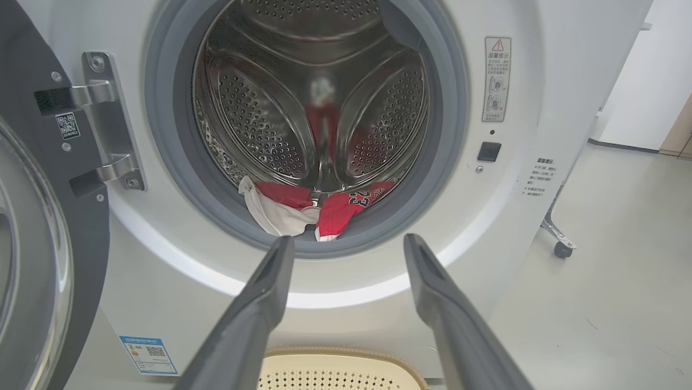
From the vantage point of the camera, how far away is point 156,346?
42.8 centimetres

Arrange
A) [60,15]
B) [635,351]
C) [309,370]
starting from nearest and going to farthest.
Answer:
1. [60,15]
2. [309,370]
3. [635,351]

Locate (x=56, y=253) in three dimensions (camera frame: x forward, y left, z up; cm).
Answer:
(16.1, 18.0, -3.6)

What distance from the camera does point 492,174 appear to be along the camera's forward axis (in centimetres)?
32.3

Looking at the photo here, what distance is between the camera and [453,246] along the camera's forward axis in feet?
1.173

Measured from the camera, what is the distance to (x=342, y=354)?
1.386 feet

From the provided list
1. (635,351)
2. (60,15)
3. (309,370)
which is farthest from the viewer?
(635,351)

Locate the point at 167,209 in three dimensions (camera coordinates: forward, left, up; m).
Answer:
(0.335, 0.218, -0.018)

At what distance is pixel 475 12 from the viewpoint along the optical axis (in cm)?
25.4

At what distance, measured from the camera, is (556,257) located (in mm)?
961

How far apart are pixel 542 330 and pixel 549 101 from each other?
0.677 meters

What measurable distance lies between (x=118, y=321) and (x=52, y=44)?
1.247 feet

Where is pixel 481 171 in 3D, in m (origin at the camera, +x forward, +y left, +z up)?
(0.326, -0.157, 0.027)

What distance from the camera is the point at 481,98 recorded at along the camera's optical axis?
290mm

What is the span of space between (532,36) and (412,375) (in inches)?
18.03

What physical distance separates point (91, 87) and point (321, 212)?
10.42 inches

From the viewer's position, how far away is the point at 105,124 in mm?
283

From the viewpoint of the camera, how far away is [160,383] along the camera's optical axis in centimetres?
47.8

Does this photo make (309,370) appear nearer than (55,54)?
No

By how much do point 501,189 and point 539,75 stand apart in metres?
0.120

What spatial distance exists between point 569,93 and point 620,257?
111.2 cm

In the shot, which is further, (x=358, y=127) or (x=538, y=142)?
(x=358, y=127)
